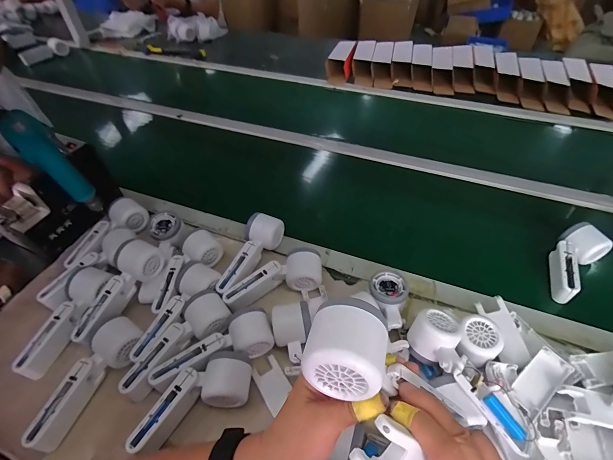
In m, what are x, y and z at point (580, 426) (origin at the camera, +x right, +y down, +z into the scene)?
(0.324, 0.232, 0.388)

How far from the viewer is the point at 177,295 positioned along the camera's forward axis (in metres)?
0.503

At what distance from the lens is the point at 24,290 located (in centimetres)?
53.7

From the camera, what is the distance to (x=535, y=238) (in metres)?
0.584

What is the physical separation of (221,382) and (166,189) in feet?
2.013

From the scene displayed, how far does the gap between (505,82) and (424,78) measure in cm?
22.3

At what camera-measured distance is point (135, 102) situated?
1067 millimetres

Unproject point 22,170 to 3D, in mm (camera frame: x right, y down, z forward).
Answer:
(-416, -86, 482)

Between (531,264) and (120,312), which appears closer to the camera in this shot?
(120,312)

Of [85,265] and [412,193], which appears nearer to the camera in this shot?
[85,265]

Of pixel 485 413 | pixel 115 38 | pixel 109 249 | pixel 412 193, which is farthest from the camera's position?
pixel 115 38

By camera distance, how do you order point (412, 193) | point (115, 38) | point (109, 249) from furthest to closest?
point (115, 38)
point (412, 193)
point (109, 249)

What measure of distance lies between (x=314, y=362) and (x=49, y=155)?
494 mm

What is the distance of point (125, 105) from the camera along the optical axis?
3.421ft

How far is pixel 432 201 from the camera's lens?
2.151 feet

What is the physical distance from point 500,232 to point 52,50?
4.625ft

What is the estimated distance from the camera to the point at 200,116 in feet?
3.044

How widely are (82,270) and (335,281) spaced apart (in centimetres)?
40.1

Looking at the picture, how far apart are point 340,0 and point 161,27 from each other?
123.6 cm

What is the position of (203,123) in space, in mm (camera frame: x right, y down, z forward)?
(-290, -300, 924)

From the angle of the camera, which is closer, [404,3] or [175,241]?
[175,241]

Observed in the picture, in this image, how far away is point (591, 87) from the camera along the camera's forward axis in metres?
0.865

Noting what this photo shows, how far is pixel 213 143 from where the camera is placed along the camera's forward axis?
0.946 m
